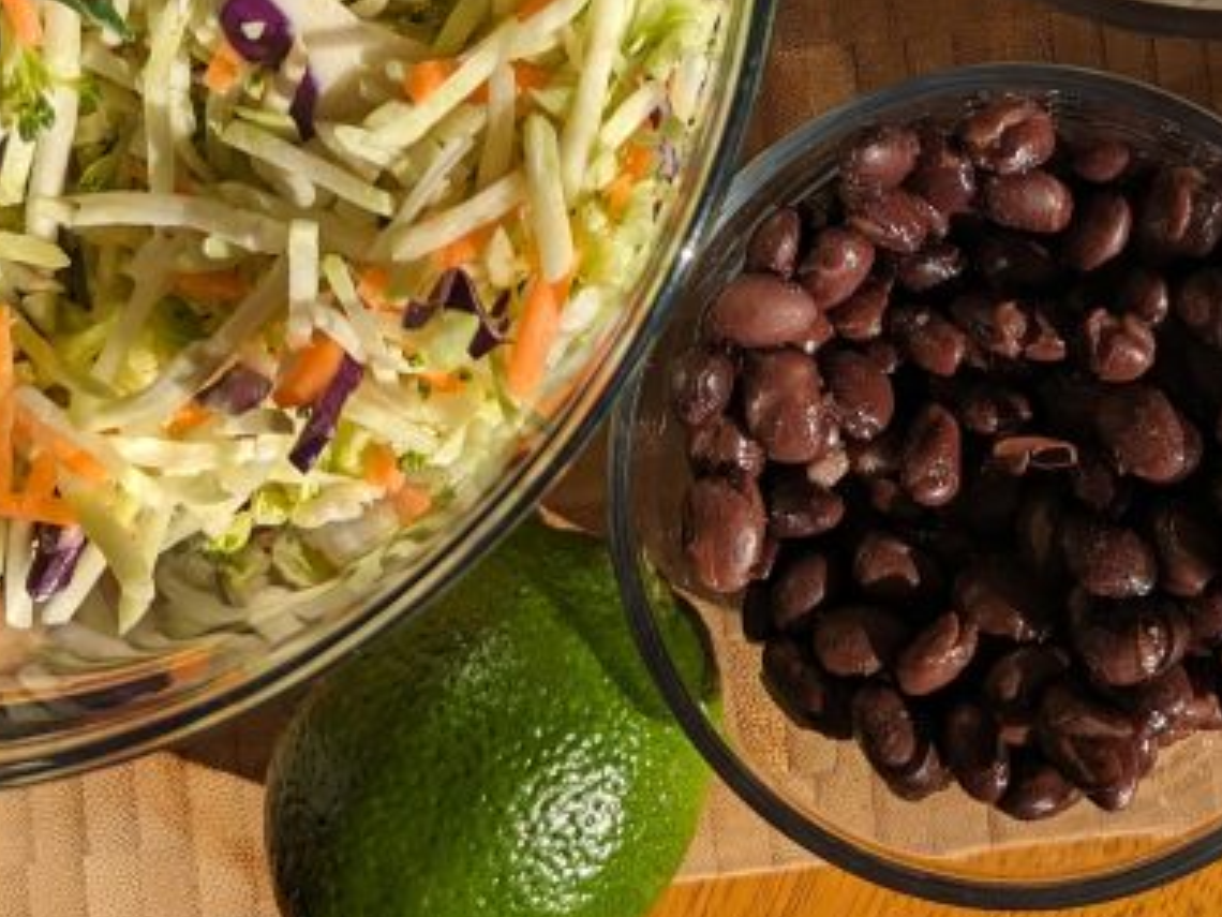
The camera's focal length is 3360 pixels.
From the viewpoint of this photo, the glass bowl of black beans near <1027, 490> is seventeen inches away.
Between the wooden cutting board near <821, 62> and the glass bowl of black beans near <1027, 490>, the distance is three inches.
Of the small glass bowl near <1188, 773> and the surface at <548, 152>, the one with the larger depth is the small glass bowl near <1188, 773>.
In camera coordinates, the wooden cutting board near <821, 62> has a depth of nineteen inches.
